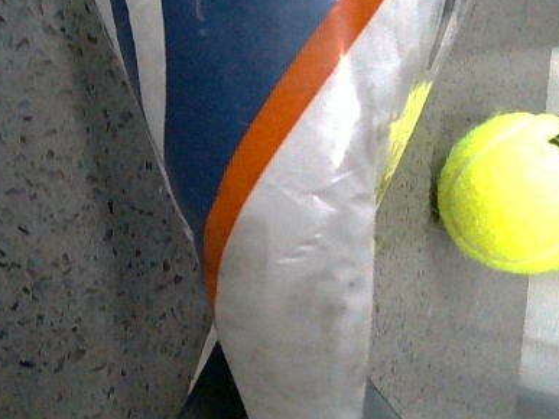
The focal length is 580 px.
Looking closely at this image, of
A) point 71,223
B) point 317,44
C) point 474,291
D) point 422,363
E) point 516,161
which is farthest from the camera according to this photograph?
point 474,291

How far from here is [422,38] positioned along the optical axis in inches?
2.58

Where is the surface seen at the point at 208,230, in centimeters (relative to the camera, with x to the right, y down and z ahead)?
(-0.8, 0.2, 6.3)

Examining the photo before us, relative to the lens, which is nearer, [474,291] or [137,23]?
[137,23]

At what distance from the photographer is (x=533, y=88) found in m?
0.382

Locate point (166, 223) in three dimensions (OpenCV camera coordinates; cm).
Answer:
(-2.6, 0.3, 13.2)

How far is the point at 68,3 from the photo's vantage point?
4.21 inches

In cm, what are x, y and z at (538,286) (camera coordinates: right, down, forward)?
(18.0, 5.4, 42.4)

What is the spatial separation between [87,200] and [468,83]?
0.221m

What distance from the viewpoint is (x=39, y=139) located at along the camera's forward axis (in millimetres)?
104

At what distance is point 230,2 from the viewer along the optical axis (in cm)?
6.0

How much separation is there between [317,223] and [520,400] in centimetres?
43.8

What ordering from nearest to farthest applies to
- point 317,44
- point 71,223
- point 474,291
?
point 317,44, point 71,223, point 474,291

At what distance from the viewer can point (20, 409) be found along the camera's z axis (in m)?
0.104

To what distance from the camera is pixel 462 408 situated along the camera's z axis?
0.325m

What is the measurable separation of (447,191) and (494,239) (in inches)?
1.07

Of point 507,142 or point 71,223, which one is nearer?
point 71,223

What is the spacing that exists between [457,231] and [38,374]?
187 mm

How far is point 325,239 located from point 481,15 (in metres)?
0.266

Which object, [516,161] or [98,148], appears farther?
[516,161]

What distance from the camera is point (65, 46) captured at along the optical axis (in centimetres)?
10.7

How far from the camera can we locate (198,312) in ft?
0.469
